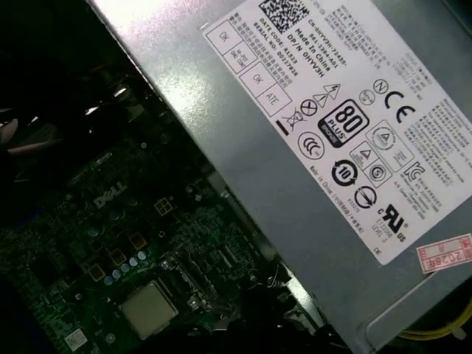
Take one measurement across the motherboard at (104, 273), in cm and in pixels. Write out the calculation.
Physical size ≈ 16.5 cm
Edges: (38, 322), (221, 189)
Size in the image = sqrt((221 - 38)^2 + (322 - 189)^2) = 226 px
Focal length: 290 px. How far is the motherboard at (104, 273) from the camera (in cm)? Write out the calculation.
Depth = focal length * physical size / size in the image = 290 * 16.5 / 226 = 21.2 cm
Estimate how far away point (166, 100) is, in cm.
7.8
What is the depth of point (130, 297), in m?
0.21
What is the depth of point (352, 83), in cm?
7.8
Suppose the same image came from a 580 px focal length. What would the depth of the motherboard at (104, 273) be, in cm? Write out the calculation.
Depth = focal length * physical size / size in the image = 580 * 16.5 / 226 = 42.3 cm
